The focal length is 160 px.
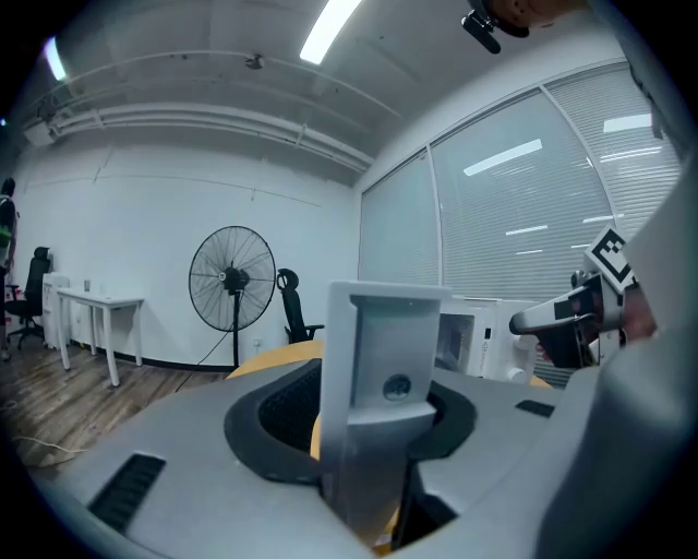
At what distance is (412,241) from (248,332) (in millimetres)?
1842

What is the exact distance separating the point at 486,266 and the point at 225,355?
2.385 m

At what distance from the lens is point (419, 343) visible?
2.45 inches

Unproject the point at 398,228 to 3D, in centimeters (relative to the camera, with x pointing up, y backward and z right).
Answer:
(46.3, -149.7, 46.1)

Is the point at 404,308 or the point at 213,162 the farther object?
the point at 213,162

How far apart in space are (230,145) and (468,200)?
2690 mm

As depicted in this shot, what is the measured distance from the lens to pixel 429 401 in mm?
62

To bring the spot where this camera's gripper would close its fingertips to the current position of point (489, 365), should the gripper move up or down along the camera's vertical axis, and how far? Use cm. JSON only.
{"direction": "down", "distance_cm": 12.0}

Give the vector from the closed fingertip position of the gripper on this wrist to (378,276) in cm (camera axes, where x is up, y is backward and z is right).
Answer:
(6.1, -156.0, 28.9)

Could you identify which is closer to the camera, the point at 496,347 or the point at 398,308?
the point at 398,308

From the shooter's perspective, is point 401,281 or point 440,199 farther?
point 401,281

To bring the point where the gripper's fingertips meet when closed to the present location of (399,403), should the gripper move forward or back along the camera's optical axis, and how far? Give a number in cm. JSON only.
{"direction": "back", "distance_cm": 4.9}

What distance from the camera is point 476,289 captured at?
2.870ft

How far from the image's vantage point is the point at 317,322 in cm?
186.2

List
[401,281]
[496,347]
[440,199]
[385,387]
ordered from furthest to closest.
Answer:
[401,281] → [440,199] → [496,347] → [385,387]

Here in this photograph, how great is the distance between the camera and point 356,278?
200.4 cm

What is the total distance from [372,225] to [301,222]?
2.812ft

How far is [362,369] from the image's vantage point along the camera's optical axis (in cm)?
5.9

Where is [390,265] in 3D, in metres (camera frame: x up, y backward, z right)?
(0.111, -1.537, 0.389)

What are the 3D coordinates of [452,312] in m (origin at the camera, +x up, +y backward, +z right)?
(-0.071, -0.298, 0.205)

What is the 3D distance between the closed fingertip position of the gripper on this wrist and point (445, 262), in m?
1.188

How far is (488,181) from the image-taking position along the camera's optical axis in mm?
804

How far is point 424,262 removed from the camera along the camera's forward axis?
1216mm

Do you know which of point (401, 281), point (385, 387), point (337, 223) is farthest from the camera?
point (337, 223)

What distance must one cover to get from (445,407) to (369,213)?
2078 mm

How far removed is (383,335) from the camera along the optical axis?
0.197ft

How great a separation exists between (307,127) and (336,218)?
1.169 meters
